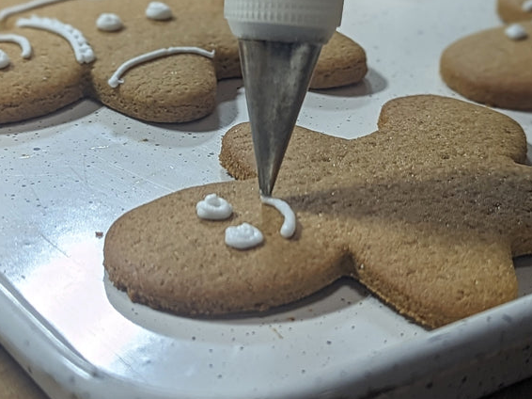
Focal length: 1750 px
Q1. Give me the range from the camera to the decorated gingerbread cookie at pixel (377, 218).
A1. I'd estimate 31.1cm.

